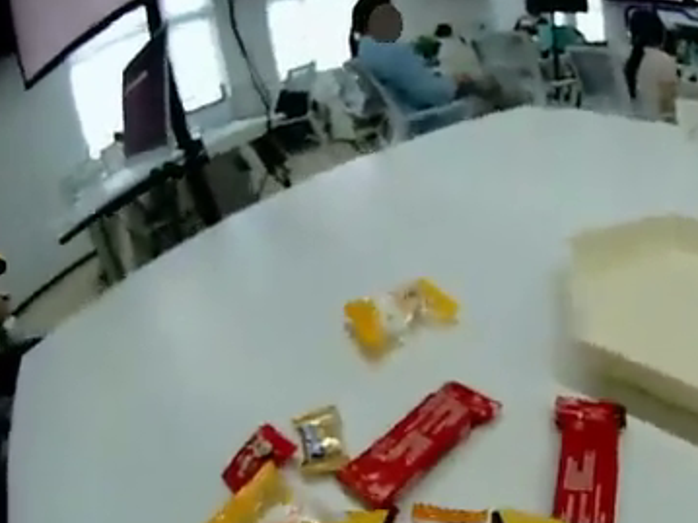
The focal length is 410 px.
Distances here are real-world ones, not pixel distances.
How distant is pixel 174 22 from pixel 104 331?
4.749m

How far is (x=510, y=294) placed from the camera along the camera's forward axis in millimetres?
278

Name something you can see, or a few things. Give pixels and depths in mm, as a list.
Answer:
- white table [207,358]: 308 mm
- red wrapper bars [417,442]: 177 mm

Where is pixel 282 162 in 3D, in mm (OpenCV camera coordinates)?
(-406, -587, 2382)

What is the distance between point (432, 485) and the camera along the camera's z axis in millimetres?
167

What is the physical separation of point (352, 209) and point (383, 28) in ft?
4.889

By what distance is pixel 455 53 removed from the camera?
9.440 feet

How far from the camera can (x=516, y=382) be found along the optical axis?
0.679 ft

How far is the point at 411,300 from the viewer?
10.79 inches

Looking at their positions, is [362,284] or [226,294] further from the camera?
[226,294]

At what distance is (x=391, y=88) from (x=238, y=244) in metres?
1.401

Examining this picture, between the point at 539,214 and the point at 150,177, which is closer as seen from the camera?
the point at 539,214

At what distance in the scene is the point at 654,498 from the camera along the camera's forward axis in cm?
12.0

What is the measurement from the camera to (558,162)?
0.514m

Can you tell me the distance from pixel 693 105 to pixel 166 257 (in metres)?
0.896

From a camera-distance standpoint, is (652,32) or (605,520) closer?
(605,520)

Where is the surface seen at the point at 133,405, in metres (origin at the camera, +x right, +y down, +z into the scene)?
(-0.178, 0.103, 0.282)

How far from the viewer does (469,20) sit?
5481 mm
